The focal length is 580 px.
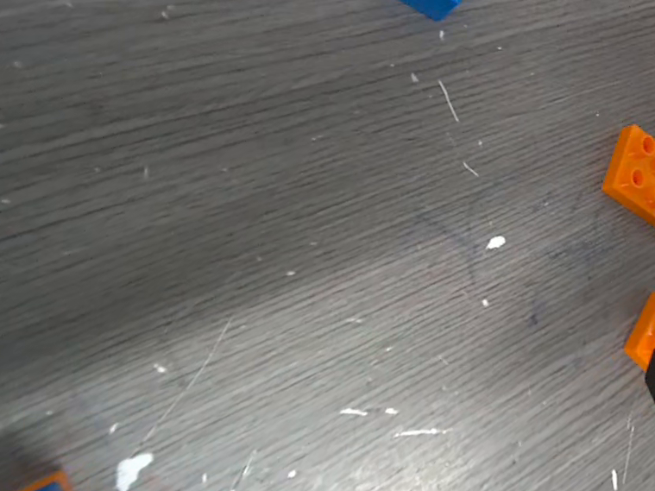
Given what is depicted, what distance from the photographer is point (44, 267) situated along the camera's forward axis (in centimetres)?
19.3

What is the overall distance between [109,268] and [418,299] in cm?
9.8

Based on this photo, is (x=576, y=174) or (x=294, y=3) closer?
(x=294, y=3)

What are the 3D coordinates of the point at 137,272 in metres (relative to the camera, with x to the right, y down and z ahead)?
(-0.052, 0.007, 0.198)

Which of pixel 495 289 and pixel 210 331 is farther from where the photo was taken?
pixel 495 289

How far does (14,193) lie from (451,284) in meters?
0.136

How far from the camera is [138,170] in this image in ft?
0.654

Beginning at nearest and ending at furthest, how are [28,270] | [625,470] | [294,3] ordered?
[28,270] → [294,3] → [625,470]

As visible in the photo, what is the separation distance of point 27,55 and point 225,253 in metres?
0.074

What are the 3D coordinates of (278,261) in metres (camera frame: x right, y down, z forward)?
(-0.013, 0.005, 0.207)

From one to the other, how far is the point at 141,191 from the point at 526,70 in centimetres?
15.2

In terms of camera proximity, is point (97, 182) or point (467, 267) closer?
point (97, 182)

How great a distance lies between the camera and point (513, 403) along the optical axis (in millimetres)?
226

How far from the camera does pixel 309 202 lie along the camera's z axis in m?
0.211

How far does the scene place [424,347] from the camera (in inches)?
8.58

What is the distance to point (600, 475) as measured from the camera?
23.4cm

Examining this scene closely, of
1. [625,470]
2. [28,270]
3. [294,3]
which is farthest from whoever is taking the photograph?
[625,470]

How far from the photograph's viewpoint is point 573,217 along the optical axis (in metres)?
0.237

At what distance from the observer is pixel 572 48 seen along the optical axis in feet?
0.792

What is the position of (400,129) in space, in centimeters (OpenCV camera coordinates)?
(2.9, -4.2, 21.9)

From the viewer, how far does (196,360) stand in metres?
0.201

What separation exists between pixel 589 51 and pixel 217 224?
175mm

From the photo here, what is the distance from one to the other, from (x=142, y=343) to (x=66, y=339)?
0.060 feet
